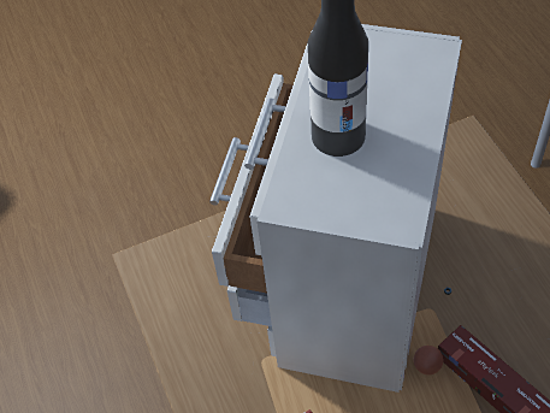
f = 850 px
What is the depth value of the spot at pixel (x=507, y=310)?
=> Close to 1202 mm.
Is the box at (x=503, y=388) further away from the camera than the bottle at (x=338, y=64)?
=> yes
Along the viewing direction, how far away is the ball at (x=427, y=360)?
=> I'd say 1123 mm.
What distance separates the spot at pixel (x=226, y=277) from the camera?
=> It's about 1025 mm away.
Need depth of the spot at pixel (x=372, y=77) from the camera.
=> 995 mm or so.
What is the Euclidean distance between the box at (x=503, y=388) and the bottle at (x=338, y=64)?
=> Around 521 mm.
